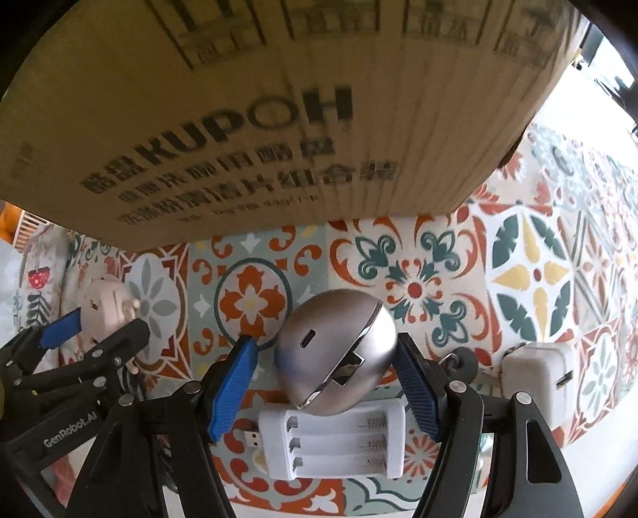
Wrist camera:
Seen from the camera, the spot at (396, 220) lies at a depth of 133 millimeters.
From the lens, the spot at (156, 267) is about 151 millimeters away.
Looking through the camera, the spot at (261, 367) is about 128 millimeters away.
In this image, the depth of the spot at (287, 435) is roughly 105 millimeters.
